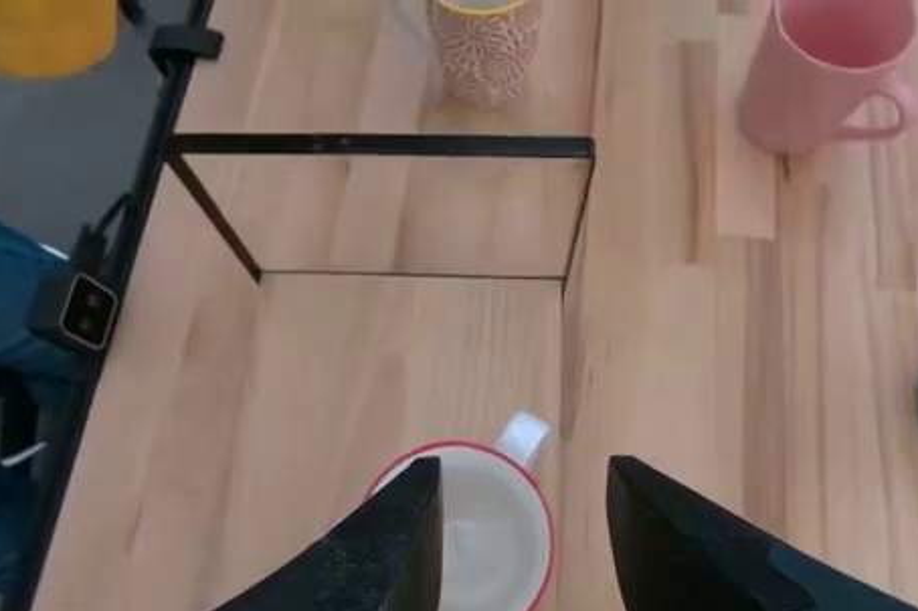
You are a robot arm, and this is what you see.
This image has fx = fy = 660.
[INFO] the red-rimmed mug at pixel x=466, y=545 alignment move from the gripper axis: 1.1 cm to the left; 11.6 cm down.
[INFO] forward distance from the jaw tips along the gripper's pointing direction to the red-rimmed mug at pixel x=466, y=545: 14.1 cm.
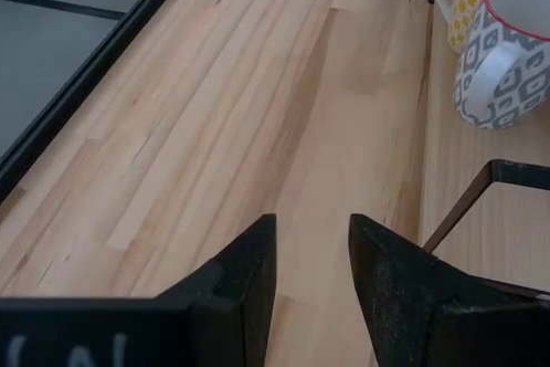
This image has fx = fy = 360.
[INFO] the grey-patterned white mug at pixel x=528, y=35 alignment move from the gripper axis: 14.9 cm to the right; 6.0 cm up.
[INFO] forward distance from the jaw tips along the gripper's pointing direction to the grey-patterned white mug at pixel x=528, y=35: 15.4 cm.
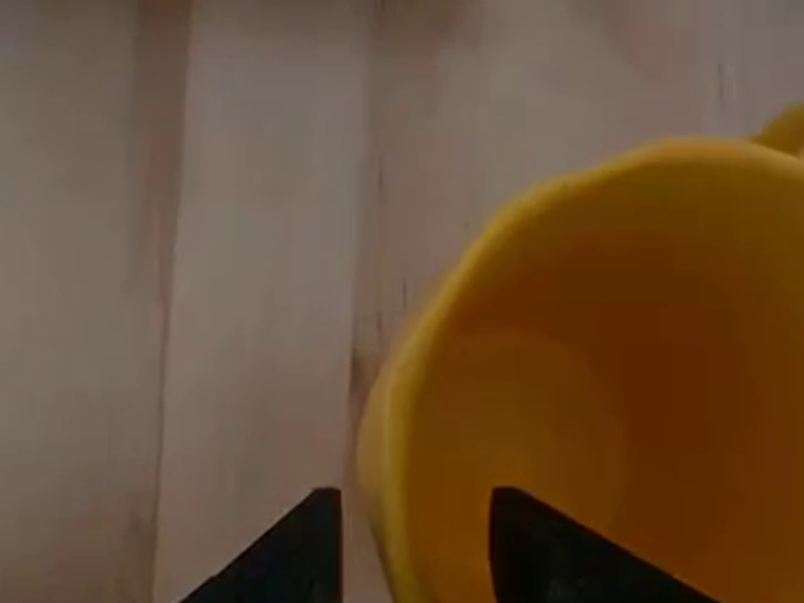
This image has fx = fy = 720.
[INFO] the orange mug at pixel x=709, y=415 alignment move from the gripper axis: 6.0 cm to the right; 0.4 cm up.
[INFO] forward distance from the jaw tips along the gripper's pointing direction to the orange mug at pixel x=709, y=415: 3.7 cm.
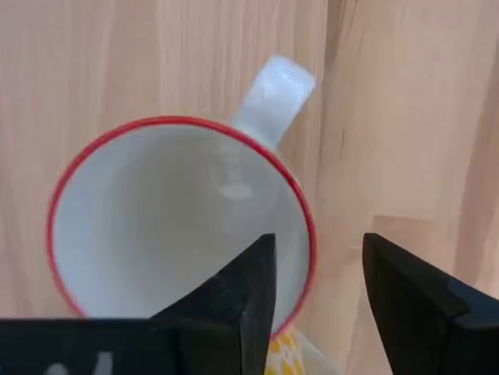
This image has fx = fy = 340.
[INFO] the handle at pixel x=272, y=93 alignment move from the gripper axis: 1.6 cm to the left; 4.5 cm up.
[INFO] forward distance from the jaw tips along the gripper's pointing direction to the handle at pixel x=272, y=93: 1.7 cm.
